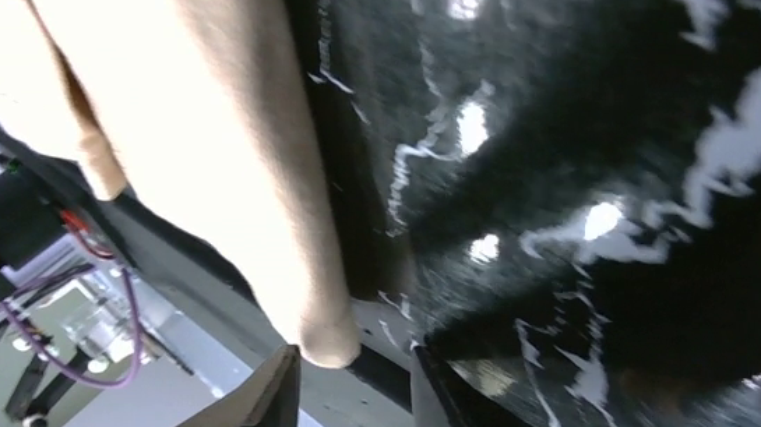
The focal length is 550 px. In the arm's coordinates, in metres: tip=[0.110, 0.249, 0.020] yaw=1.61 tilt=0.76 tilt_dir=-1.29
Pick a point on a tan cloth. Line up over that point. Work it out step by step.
Tan cloth: at (137, 62)
Going straight down, the gripper lands at: (355, 354)
Gap right in the image: about -0.063 m
Gap up in the image: about 0.062 m
Image right, in the arm's axes = (cos(yaw), sin(yaw)) = (cos(1.61), sin(1.61)) = (-0.039, 0.999)
Image up, in the arm's axes = (-sin(yaw), cos(yaw)) = (-0.999, -0.039)
Move = gap right * image right + gap up * image up = -0.063 * (-0.039, 0.999) + 0.062 * (-0.999, -0.039) = (-0.059, -0.065) m
Target = tip + move = (0.110, 0.249) + (-0.059, -0.065) = (0.051, 0.184) m
Length of the move = sqrt((-0.059)^2 + (-0.065)^2) = 0.088 m
Lined up before the move (within 0.02 m)? 0.088 >= 0.02, so no
